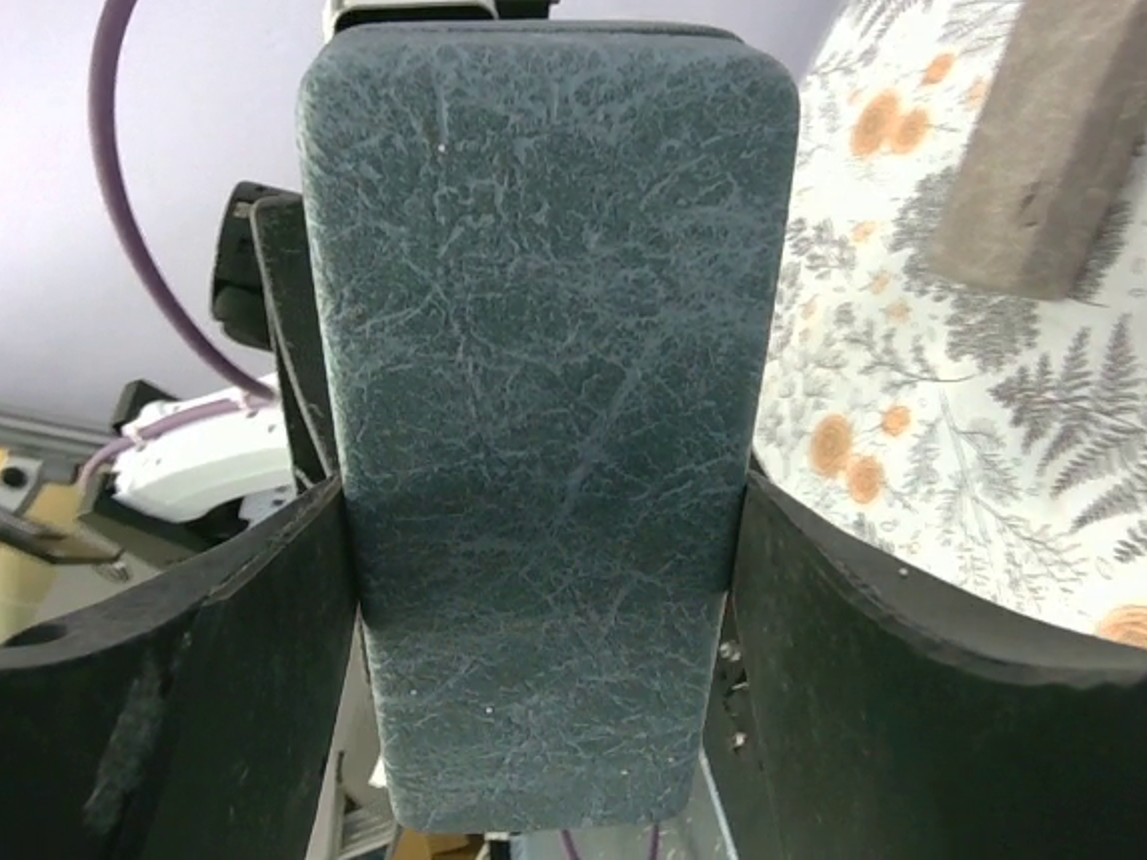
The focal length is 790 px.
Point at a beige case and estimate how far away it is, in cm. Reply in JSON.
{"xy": [1053, 123], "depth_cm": 34.5}
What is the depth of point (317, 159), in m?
0.10
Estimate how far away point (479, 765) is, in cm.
15.9
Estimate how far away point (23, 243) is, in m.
0.70
